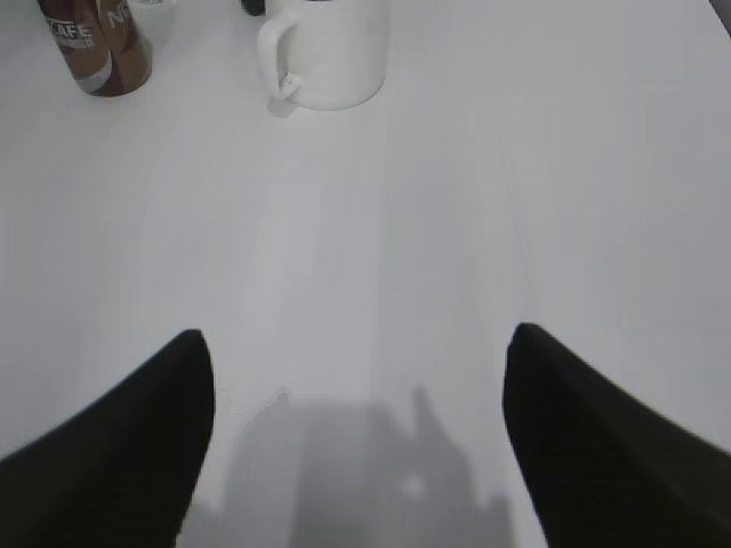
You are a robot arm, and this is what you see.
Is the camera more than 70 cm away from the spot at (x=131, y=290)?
Nope

